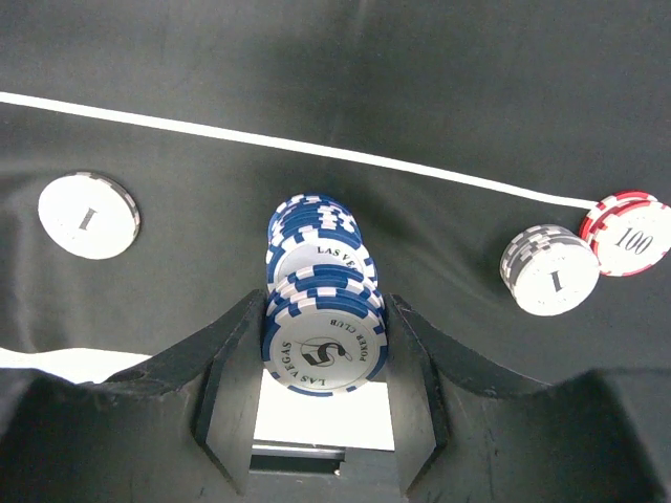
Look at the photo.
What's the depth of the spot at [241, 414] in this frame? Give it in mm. About 104 mm.
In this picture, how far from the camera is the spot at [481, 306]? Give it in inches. About 8.7 in.
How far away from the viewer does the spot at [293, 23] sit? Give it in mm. About 153 mm.
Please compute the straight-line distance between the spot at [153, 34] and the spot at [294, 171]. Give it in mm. About 73 mm.
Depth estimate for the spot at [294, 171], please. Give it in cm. About 18.0 cm.
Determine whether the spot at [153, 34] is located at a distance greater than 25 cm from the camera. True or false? False.
